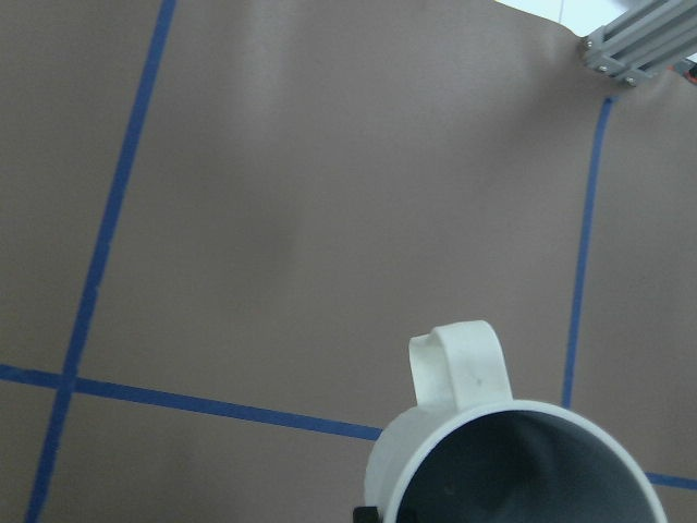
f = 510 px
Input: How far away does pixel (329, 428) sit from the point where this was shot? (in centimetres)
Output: 39.3
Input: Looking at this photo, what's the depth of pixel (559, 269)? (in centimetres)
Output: 46.3
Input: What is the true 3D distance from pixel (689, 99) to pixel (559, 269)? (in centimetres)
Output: 24.8
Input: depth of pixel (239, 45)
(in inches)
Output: 15.7
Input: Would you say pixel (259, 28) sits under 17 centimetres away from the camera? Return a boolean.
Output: False
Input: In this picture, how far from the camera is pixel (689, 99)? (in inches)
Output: 20.7
